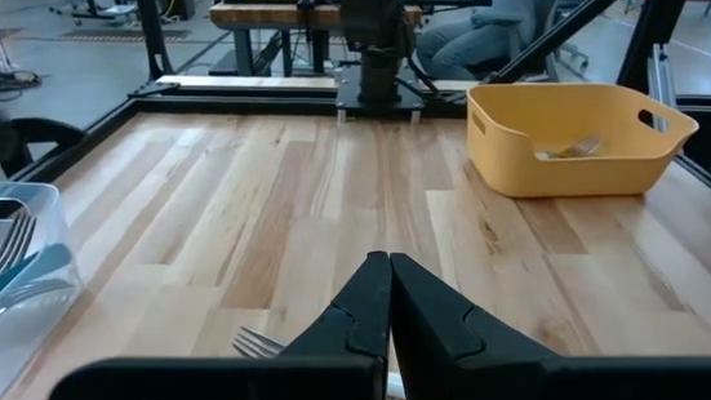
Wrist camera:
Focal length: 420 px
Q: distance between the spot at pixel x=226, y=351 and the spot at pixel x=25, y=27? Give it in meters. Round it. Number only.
6.43
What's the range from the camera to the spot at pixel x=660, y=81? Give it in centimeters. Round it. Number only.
54
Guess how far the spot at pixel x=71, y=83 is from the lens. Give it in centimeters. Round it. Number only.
338
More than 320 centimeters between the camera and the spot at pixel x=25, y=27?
yes
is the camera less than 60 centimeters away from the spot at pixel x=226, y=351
yes
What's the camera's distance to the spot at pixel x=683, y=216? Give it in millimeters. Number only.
411
